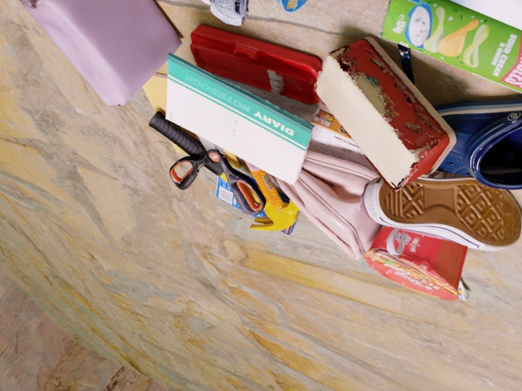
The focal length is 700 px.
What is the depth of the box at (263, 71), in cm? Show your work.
Opposite edges: (189, 46), (315, 88)
Actual size ≈ 18.0 cm
Size in pixels = sqrt((315 - 189)^2 + (88 - 46)^2) = 133 px
Distance = focal length * actual size / size in pixels = 700 * 18.0 / 133 = 94.7 cm
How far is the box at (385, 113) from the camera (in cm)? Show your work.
Opposite edges: (334, 50), (431, 171)
Actual size ≈ 18.0 cm
Size in pixels = sqrt((431 - 334)^2 + (171 - 50)^2) = 155 px
Distance = focal length * actual size / size in pixels = 700 * 18.0 / 155 = 81.3 cm
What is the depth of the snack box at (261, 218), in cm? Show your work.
Opposite edges: (215, 194), (295, 224)
Actual size ≈ 15.4 cm
Size in pixels = sqrt((295 - 215)^2 + (224 - 194)^2) = 85 px
Distance = focal length * actual size / size in pixels = 700 * 15.4 / 85 = 126.8 cm
